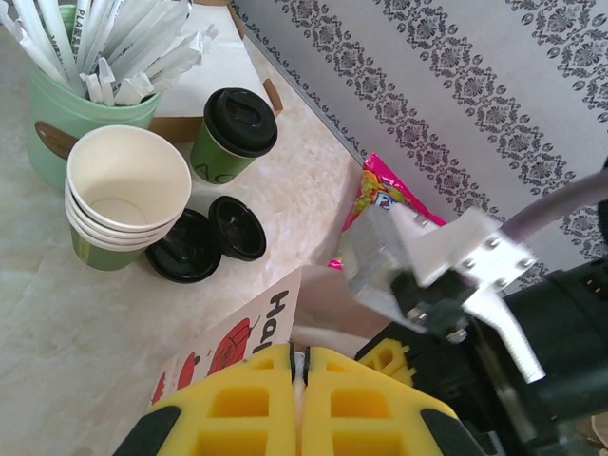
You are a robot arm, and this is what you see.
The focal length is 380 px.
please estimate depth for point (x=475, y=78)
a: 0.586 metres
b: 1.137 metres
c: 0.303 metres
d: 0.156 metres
a: 0.586 metres
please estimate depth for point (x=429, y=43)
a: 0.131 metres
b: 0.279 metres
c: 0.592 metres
c: 0.592 metres
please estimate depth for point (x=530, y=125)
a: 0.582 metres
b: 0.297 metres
a: 0.582 metres
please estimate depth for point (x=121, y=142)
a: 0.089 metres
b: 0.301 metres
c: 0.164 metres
b: 0.301 metres
